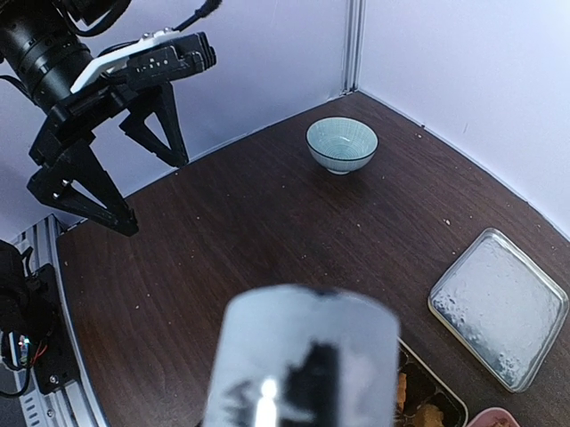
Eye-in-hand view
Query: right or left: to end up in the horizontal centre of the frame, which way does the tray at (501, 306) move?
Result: Left
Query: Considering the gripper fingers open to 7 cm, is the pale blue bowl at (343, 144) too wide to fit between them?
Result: Yep
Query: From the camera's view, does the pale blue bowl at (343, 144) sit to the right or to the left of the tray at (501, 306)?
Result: Left
